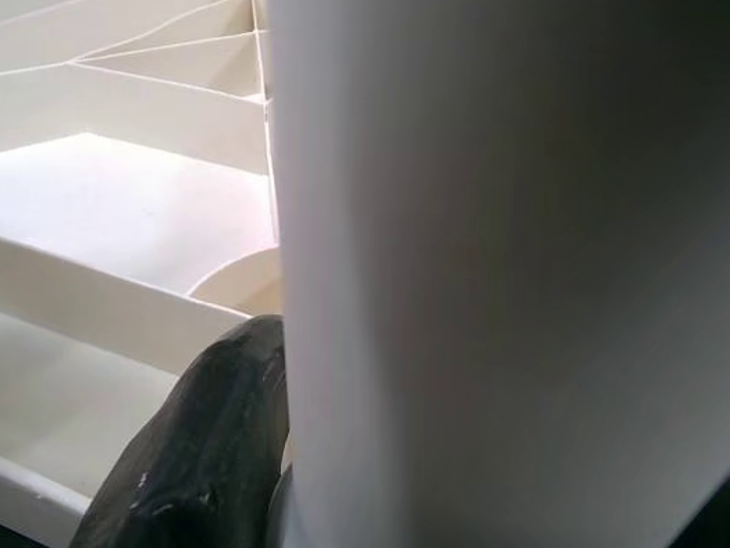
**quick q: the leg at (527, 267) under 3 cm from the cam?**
Nope.

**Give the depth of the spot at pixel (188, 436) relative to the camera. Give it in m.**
0.062

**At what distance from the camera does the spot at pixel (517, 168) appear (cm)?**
5.1

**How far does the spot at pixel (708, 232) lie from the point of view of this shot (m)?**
0.051

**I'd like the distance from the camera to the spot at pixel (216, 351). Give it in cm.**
7.2

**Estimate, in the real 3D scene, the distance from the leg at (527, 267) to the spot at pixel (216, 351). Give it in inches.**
1.6

